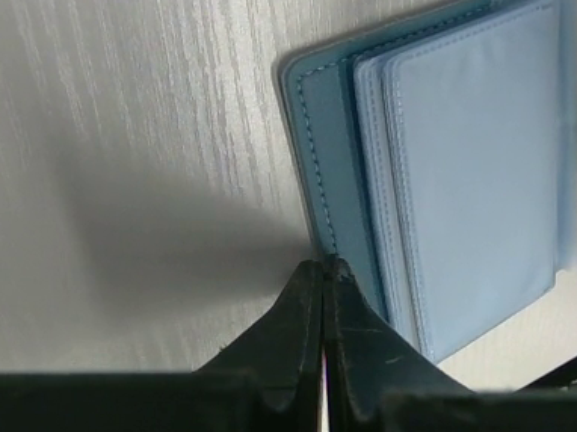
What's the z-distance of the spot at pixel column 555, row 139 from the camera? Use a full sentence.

From where the picture was taken, the spot at pixel column 555, row 139 is about 16.6 cm away.

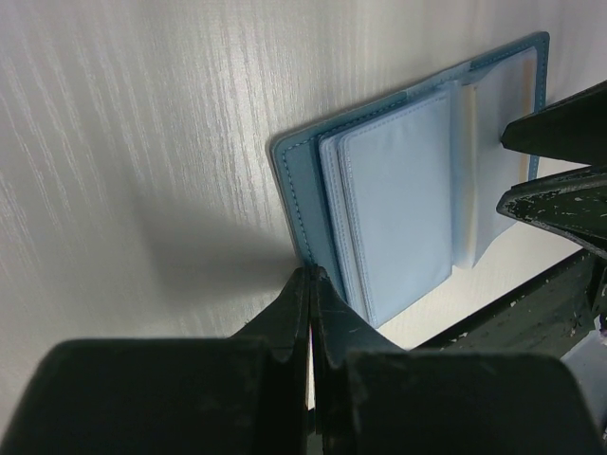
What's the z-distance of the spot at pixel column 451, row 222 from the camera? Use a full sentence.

From where the picture was taken, the spot at pixel column 451, row 222 is about 18.2 cm away.

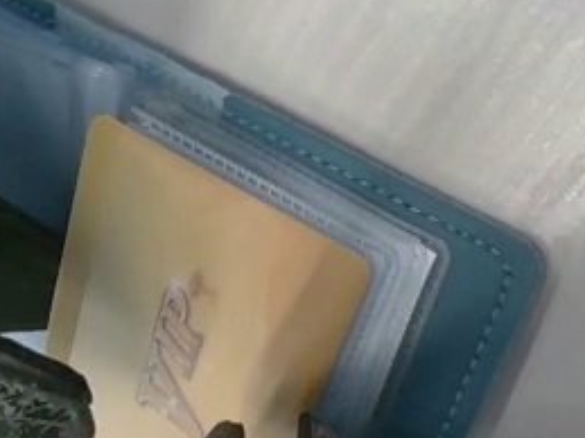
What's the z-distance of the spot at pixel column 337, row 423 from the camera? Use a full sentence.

From where the picture was taken, the spot at pixel column 337, row 423 is about 14.2 cm away.

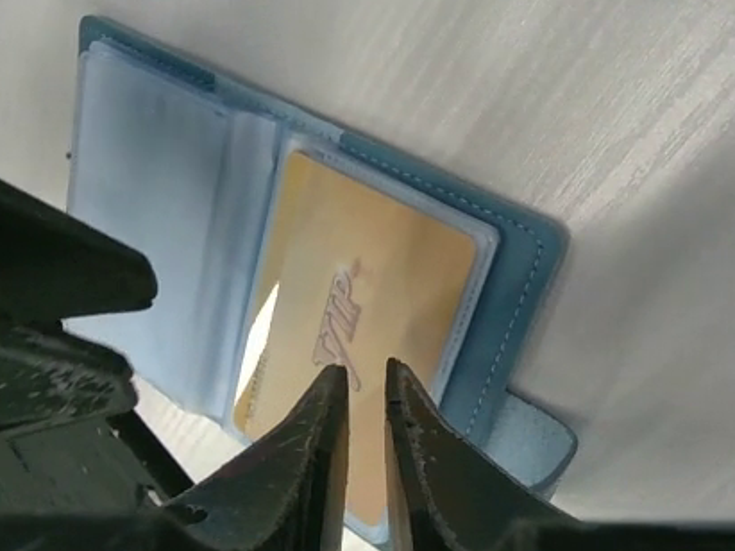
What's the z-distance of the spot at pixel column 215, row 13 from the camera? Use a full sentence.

From where the picture was taken, the spot at pixel column 215, row 13 is about 18.3 cm away.

